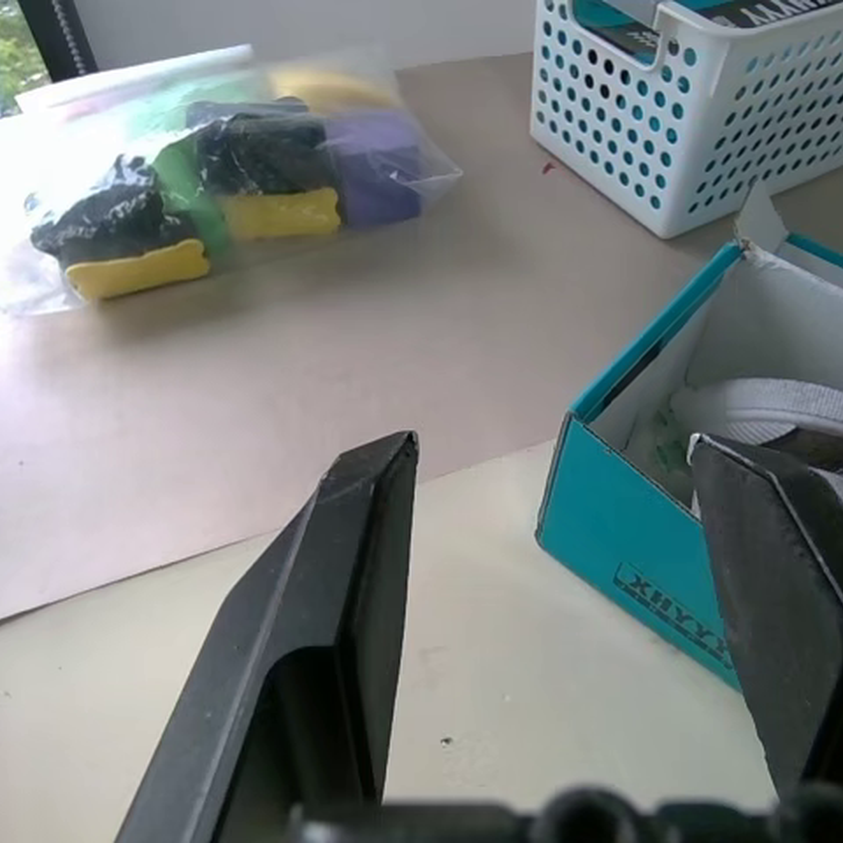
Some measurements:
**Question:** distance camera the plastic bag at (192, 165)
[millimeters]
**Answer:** 372 millimeters.

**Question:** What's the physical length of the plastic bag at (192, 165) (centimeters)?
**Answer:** 22.8 centimeters.

